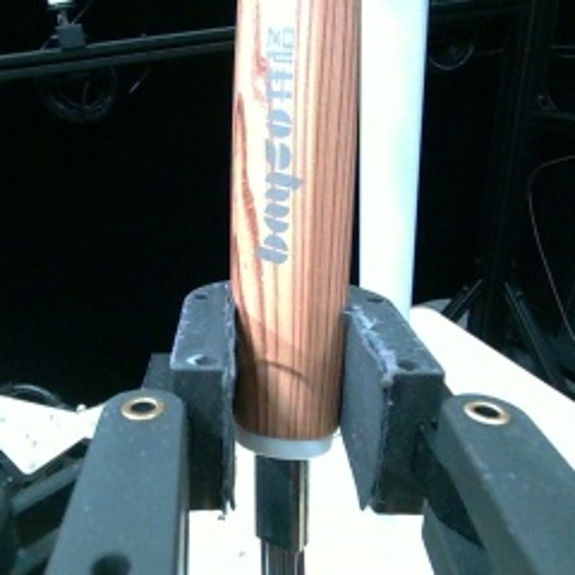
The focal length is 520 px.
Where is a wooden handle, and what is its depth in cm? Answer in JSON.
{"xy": [298, 34], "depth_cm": 8.5}
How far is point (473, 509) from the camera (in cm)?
5.8
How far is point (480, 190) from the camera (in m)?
1.477
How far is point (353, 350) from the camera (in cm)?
8.9
